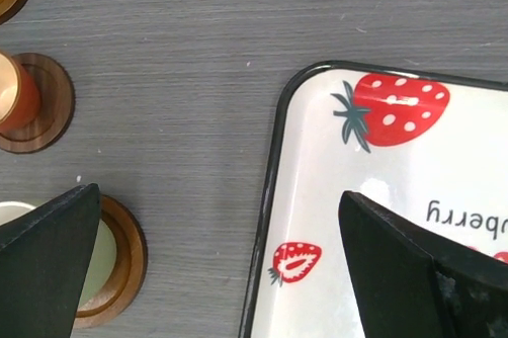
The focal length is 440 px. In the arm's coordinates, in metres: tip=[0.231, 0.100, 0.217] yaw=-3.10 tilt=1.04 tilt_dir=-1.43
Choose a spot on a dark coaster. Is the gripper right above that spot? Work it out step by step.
Dark coaster: pixel (29, 139)
Where the gripper would land: (259, 210)
Gap right in the image ≈ -0.197 m
Gap up in the image ≈ 0.059 m
Image right, in the arm's axes = (cos(yaw), sin(yaw)) = (cos(-3.10), sin(-3.10)) = (-0.999, -0.042)
Image up, in the arm's axes = (-sin(yaw), cos(yaw)) = (0.042, -0.999)
Move = gap right × image right + gap up × image up = -0.197 × (-0.999, -0.042) + 0.059 × (0.042, -0.999) = (0.199, -0.051) m
Goal = tip + move = (0.231, 0.100) + (0.199, -0.051) = (0.430, 0.049) m
Length of the move = √(0.199² + (-0.051)²) = 0.205 m
Lined up (within 0.02 m)? 0.205 ≥ 0.02, so no
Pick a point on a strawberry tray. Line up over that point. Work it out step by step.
Strawberry tray: pixel (497, 161)
Where the gripper would land: (259, 210)
Gap right in the image ≈ 0.180 m
Gap up in the image ≈ 0.038 m
Image right, in the arm's axes = (cos(yaw), sin(yaw)) = (cos(-3.10), sin(-3.10)) = (-0.999, -0.042)
Image up, in the arm's axes = (-sin(yaw), cos(yaw)) = (0.042, -0.999)
Move = gap right × image right + gap up × image up = 0.180 × (-0.999, -0.042) + 0.038 × (0.042, -0.999) = (-0.178, -0.046) m
Goal = tip + move = (0.231, 0.100) + (-0.178, -0.046) = (0.053, 0.054) m
Length of the move = √((-0.178)² + (-0.046)²) = 0.184 m
Lined up to begin with (within 0.02 m)? 0.184 ≥ 0.02, so no
